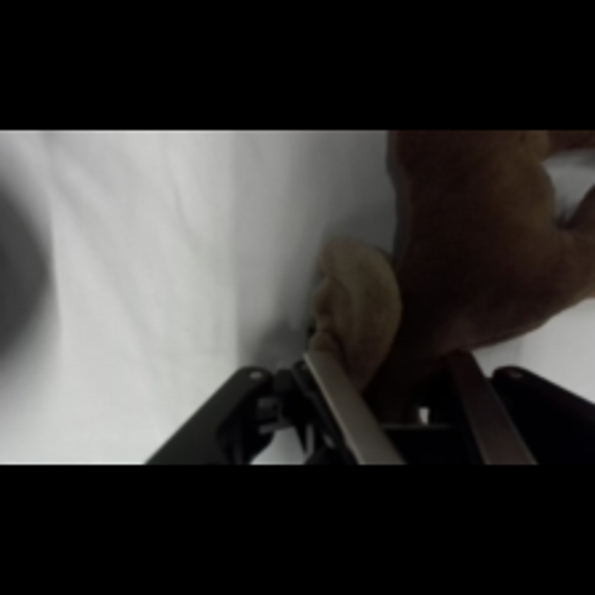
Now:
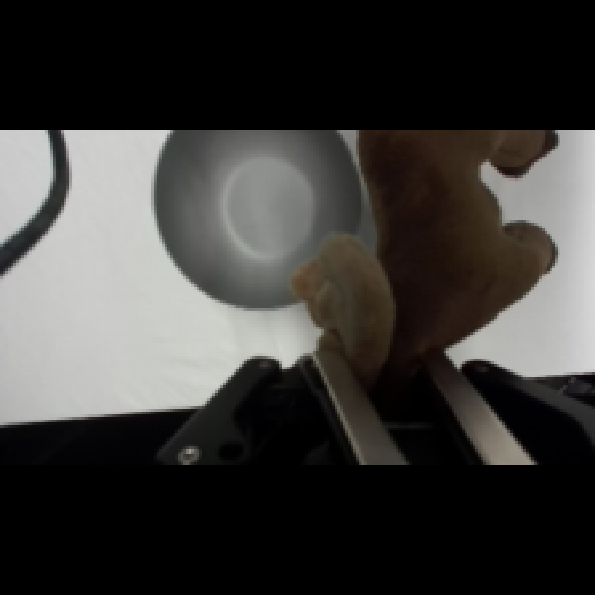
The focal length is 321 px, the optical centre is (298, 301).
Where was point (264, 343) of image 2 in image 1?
out of view
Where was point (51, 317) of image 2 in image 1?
out of view
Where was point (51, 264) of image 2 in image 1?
out of view
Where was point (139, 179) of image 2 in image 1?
out of view
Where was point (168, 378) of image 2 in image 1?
out of view
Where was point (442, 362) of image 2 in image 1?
on the gripper
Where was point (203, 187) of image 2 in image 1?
out of view
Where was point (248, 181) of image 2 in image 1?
out of view
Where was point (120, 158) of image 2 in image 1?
out of view
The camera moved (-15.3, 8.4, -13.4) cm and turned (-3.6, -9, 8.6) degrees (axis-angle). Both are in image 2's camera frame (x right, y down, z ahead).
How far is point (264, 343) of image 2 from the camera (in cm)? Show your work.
Same point in image 1: out of view, so can't triangulate
Depth ≈ 35.7 cm
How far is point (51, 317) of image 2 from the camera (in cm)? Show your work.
Same point in image 1: out of view, so can't triangulate
Depth ≈ 38.5 cm
